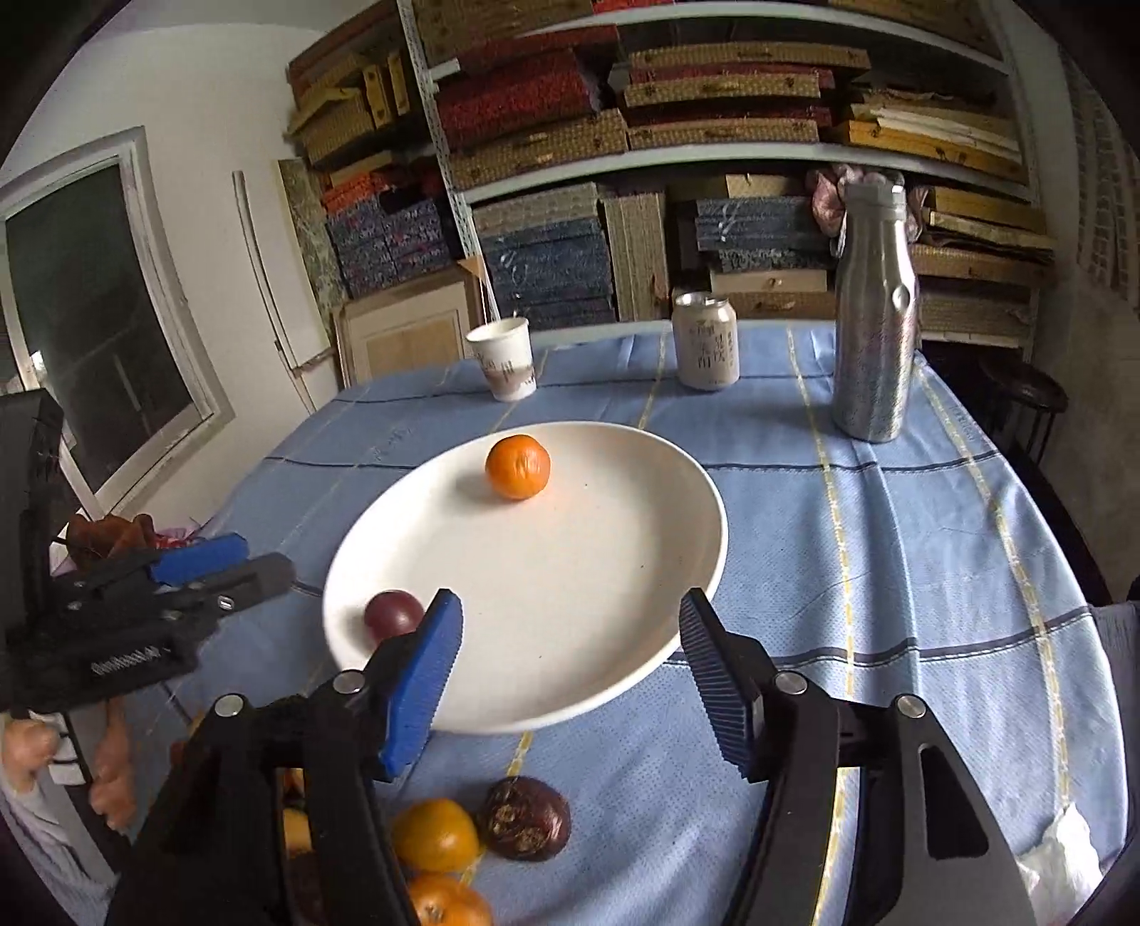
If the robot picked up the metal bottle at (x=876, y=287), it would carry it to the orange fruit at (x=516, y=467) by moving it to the left in the frame.
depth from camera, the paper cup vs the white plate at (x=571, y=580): farther
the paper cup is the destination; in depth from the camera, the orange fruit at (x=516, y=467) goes farther
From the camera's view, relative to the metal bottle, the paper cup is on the left.
